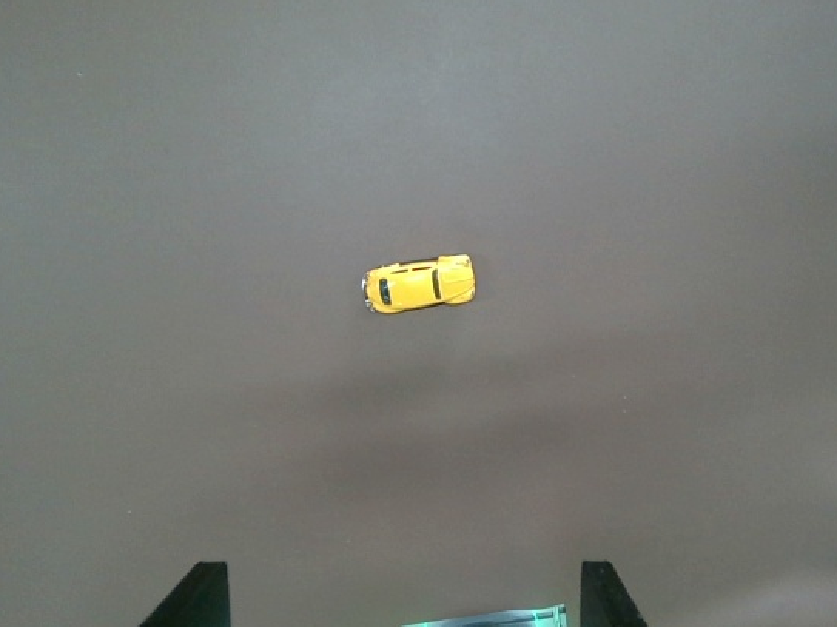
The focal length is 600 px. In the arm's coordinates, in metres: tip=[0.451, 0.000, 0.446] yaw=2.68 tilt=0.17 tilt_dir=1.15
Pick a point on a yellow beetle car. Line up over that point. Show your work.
Yellow beetle car: at (403, 285)
Going straight down, the gripper lands at: (429, 295)
Gap right in the picture ≈ -0.025 m
Gap up in the picture ≈ 0.011 m
Picture right, in the arm's axes = (cos(yaw), sin(yaw)) = (cos(2.68), sin(2.68)) = (-0.895, 0.445)
Picture up, in the arm's axes = (-sin(yaw), cos(yaw)) = (-0.445, -0.895)
Move = gap right · picture right + gap up · picture up = -0.025 · (-0.895, 0.445) + 0.011 · (-0.445, -0.895) = (0.017, -0.021) m
New position = tip + move = (0.451, 0.000) + (0.017, -0.021) = (0.468, -0.021) m
Length of the move = √(0.017² + (-0.021)²) = 0.027 m
Already lined up (within 0.02 m)? 0.027 ≥ 0.02, so no
